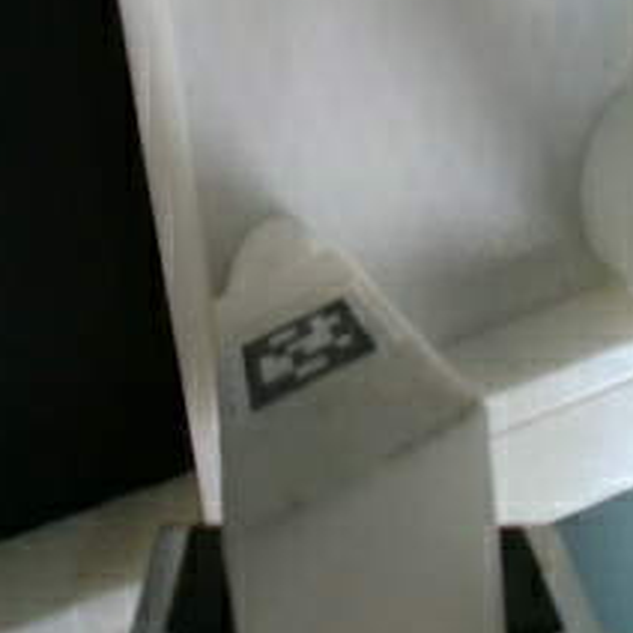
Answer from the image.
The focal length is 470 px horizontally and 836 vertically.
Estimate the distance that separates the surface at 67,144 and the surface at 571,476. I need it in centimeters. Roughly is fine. It's about 15 cm.
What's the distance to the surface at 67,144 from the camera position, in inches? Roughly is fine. The depth is 5 in.
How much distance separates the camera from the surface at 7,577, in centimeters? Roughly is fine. I'd estimate 14 cm.
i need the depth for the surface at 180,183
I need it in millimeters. Somewhere near 118 mm.
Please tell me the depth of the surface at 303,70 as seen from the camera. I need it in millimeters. That's 134 mm.
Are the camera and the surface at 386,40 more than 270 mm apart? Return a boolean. false
